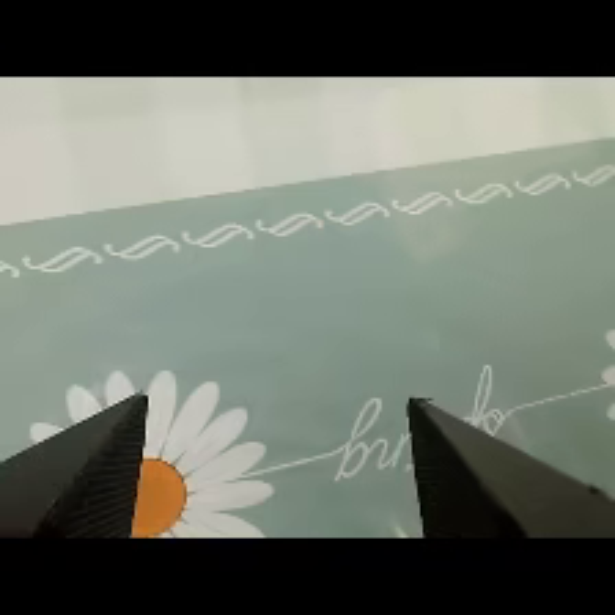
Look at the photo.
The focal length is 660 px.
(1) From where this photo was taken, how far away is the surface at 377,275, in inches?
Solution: about 12.7 in
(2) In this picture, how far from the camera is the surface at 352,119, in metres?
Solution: about 0.313 m
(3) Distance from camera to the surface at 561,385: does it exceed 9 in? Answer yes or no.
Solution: yes
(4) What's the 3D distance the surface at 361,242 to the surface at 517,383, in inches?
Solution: about 4.5 in
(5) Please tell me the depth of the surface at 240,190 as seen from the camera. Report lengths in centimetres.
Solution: about 30.1 cm
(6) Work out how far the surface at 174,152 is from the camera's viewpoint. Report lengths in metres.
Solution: about 0.292 m
